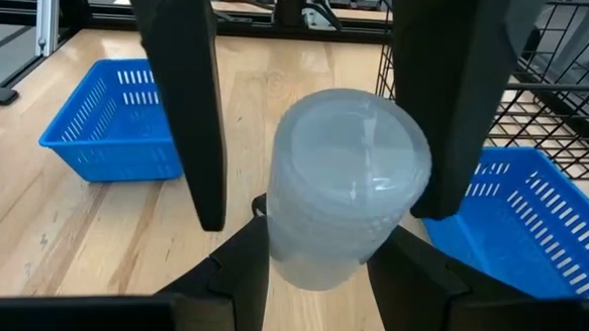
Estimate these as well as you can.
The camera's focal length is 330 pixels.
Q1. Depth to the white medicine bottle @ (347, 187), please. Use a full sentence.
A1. The camera sees the white medicine bottle @ (347, 187) at a depth of 6.2cm.

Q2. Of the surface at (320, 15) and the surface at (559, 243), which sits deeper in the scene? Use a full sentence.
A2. Of the surface at (320, 15) and the surface at (559, 243), the more remote from the camera is the surface at (320, 15).

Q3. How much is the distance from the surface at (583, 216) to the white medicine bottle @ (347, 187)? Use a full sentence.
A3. A straight line from the surface at (583, 216) to the white medicine bottle @ (347, 187) would be 27.8cm long.

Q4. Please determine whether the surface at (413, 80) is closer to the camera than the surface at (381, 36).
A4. Yes

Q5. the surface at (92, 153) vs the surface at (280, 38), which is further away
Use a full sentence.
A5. Between the surface at (280, 38) and the surface at (92, 153), the one that lies farther from the camera is the surface at (280, 38).

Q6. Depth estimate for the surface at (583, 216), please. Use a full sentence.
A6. The distance from the camera to the surface at (583, 216) is 24.6cm.

